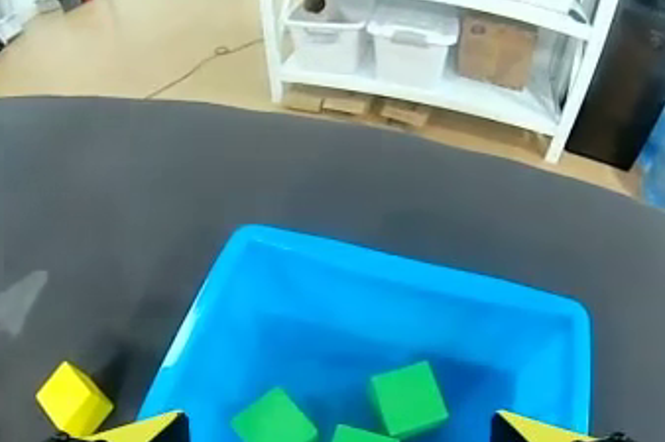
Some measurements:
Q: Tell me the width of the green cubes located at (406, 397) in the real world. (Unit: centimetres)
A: 3.1 centimetres
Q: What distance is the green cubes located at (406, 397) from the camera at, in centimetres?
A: 18.1 centimetres
